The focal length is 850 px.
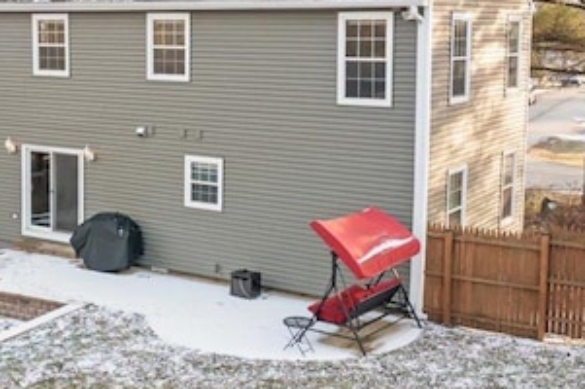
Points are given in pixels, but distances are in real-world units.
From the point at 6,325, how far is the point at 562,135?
3889 centimetres

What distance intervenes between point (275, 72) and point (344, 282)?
371cm

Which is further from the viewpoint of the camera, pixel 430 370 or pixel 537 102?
pixel 537 102

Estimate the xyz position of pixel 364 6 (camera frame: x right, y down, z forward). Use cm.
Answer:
(112, -296, 1339)

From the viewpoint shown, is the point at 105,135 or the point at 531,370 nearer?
the point at 531,370

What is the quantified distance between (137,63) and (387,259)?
6.42 meters

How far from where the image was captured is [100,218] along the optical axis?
52.4 feet

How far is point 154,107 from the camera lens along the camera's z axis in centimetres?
1561

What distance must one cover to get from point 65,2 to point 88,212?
417 centimetres

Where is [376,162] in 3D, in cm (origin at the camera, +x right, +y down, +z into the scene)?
(132, -53, 1391)

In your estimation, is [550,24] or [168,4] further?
[550,24]

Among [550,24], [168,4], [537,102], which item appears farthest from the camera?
[537,102]

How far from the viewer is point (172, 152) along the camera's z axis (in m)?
15.5

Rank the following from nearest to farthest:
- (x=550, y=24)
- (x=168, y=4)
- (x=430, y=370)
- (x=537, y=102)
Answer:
(x=430, y=370) → (x=168, y=4) → (x=550, y=24) → (x=537, y=102)

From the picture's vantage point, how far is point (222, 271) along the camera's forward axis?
50.3ft

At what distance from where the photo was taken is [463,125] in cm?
1533

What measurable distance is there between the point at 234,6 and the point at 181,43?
55.4 inches

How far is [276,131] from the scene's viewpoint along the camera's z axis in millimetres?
14569

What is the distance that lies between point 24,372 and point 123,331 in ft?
6.54

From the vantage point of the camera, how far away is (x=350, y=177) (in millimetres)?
14127

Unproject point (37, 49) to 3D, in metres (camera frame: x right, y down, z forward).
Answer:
(-5.17, -2.94, 16.66)

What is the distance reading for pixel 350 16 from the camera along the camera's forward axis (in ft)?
44.9

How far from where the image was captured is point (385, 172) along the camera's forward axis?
45.5 feet
